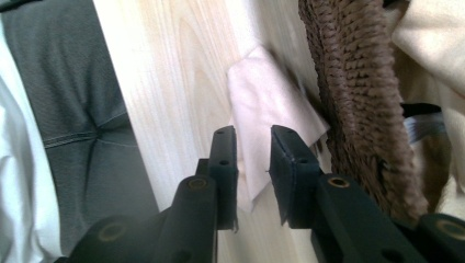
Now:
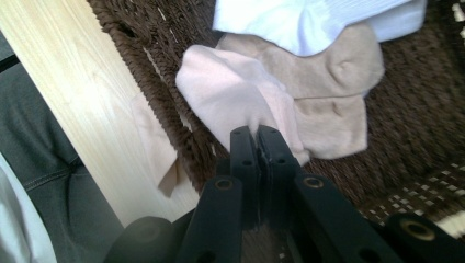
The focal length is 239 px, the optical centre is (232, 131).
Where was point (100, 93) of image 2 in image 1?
[182, 47]
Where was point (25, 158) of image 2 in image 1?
[53, 108]
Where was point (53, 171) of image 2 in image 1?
[79, 131]
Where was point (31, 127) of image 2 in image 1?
[68, 72]
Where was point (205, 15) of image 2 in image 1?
out of view
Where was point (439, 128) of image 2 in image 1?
out of view
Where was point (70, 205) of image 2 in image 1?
[90, 176]
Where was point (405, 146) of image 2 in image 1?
out of view
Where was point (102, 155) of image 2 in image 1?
[163, 129]
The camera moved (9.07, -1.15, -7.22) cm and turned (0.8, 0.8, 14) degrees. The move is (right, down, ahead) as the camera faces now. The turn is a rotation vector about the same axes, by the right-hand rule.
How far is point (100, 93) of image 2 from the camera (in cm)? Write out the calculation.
Match in image 1: (182, 47)
Lens distortion: small
With the camera's turn undone = (182, 47) rotated by (-0.8, -0.8, -14) degrees = (160, 65)
Disparity in x = 160 - 100 = 60 px
Pixels from centre = 160 - 232 = -72 px
Depth = (focal length * move right - pixels from centre * move ahead) / disparity = (239 * 9.07 - (-72) * (-7.22)) / 60 = (2167.73 - 519.84) / 60 = 1647.89 / 60 = 27.5 cm
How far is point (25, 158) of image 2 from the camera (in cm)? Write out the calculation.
Match in image 1: (53, 108)
Lens distortion: small
With the camera's turn undone = (53, 108) rotated by (-0.8, -0.8, -14) degrees = (48, 156)
Disparity in x = 48 - 25 = 23 px
Pixels from centre = 48 - 232 = -184 px
Depth = (focal length * move right - pixels from centre * move ahead) / disparity = (239 * 9.07 - (-184) * (-7.22)) / 23 = (2167.73 - 1328.48) / 23 = 839.25 / 23 = 36.5 cm
